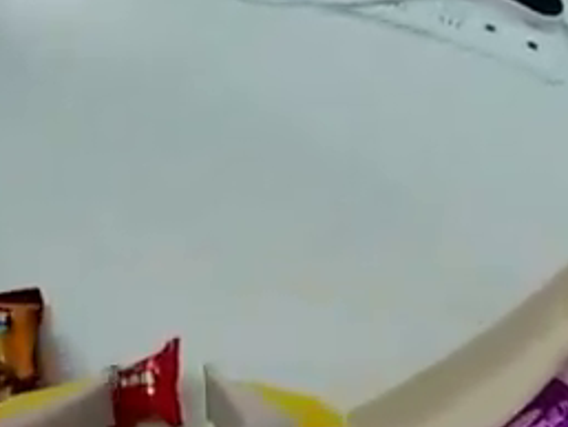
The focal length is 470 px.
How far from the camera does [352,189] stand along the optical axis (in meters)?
0.216

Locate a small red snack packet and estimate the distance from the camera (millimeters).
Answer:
(146, 390), 141 millimeters

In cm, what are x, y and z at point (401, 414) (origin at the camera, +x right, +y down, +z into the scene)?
(4.3, 6.7, 14.5)

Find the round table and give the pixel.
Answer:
(175, 131)

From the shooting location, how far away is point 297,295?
18.6 cm

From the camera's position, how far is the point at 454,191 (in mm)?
214

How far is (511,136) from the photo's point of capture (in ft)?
0.768

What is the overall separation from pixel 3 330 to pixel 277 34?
0.797 ft

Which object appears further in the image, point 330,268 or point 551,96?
point 551,96

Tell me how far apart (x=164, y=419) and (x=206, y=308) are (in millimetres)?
53

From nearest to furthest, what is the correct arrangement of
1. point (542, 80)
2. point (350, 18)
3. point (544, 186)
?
point (544, 186) < point (542, 80) < point (350, 18)

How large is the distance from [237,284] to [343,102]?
0.393ft

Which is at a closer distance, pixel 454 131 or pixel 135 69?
pixel 454 131

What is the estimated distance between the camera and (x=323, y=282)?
0.189m

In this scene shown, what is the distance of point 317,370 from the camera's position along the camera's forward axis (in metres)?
0.168

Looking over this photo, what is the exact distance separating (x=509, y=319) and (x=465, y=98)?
0.459 ft

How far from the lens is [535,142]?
0.230 metres

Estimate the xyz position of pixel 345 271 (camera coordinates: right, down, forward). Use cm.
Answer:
(2.6, 2.4, 19.2)

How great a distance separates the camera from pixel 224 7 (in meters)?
0.319
